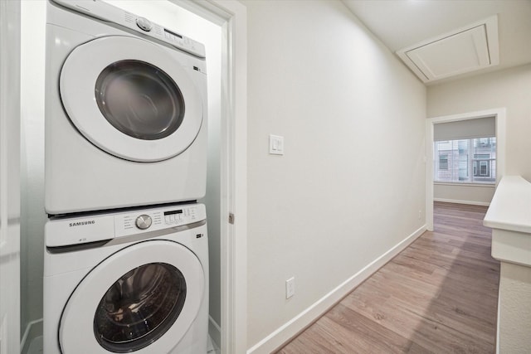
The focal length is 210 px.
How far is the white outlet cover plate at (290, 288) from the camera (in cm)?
138.2
